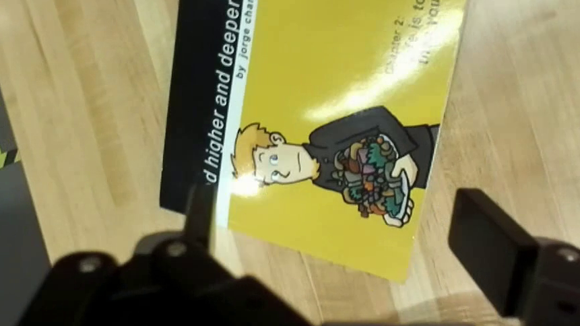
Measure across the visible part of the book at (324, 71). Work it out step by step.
Actual size ≈ 19.0 cm
Edges: (175, 40), (446, 97)
Size in the image = √((446 − 175)² + (97 − 40)²) = 277 px
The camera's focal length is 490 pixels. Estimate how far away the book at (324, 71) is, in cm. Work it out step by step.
Depth = focal length × actual size ÷ size in the image = 490 × 19.0 ÷ 277 = 33.6 cm
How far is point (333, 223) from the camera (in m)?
0.332
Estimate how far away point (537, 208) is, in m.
0.288
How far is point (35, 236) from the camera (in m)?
1.912
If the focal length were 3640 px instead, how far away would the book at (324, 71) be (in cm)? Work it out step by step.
Depth = focal length × actual size ÷ size in the image = 3640 × 19.0 ÷ 277 = 249.7 cm
